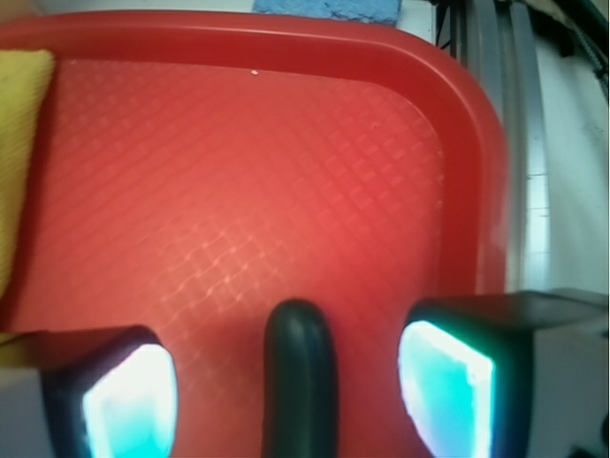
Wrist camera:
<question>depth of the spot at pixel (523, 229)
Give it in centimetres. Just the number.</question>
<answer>11.3</answer>
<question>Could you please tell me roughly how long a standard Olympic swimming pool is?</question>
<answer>50 metres</answer>
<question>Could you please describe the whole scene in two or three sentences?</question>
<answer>A red tray with a textured surface fills most of the view, with a long, dark, rounded object lying between two gripper fingers that have bright bluish-white patches. Something yellow that looks like cloth is at the left edge. Beyond the tray there is a blue item at the top and metal rails on the right.</answer>
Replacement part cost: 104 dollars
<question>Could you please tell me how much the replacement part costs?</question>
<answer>104 dollars</answer>
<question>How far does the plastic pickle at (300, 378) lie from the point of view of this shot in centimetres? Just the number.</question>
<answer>9.5</answer>
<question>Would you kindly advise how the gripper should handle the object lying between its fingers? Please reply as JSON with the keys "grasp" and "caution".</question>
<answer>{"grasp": "close the fingers on its two long sides", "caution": "use gentle force at first, as its rounded surface may slip"}</answer>
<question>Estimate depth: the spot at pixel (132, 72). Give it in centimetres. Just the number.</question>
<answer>14.6</answer>
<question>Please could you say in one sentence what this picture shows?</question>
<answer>The picture shows a close view of a gripper over a red tray, with a dark, elongated object between its fingers.</answer>
